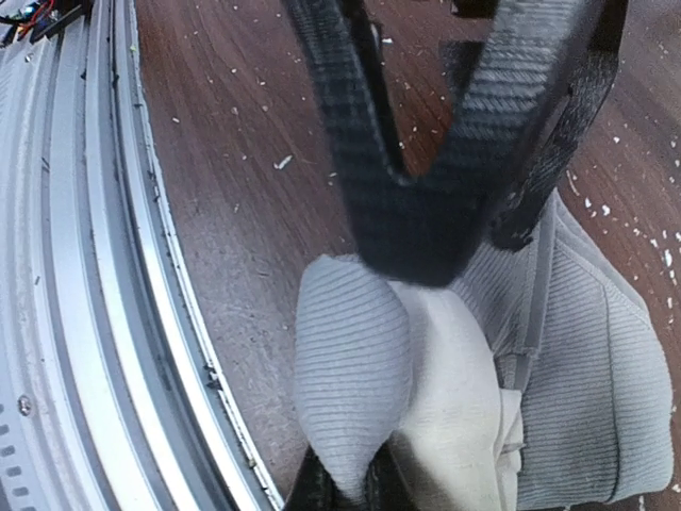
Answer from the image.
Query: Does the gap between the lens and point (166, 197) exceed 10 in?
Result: Nope
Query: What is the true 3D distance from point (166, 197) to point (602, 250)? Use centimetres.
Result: The distance is about 18.3 cm.
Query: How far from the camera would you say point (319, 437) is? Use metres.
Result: I'd estimate 0.072 m.
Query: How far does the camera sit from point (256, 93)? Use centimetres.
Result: About 15.5 cm from the camera.
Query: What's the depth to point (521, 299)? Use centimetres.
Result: Around 11.6 cm.
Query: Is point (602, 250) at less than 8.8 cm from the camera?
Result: Nope
